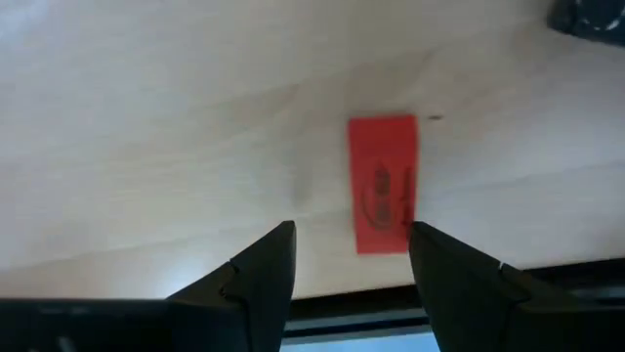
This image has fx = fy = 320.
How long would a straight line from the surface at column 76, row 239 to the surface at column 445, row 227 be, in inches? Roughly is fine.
6 in.
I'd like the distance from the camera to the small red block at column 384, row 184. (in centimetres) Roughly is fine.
11 cm.
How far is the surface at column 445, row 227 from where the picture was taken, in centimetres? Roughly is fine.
12 cm.
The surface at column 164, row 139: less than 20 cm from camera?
Yes.
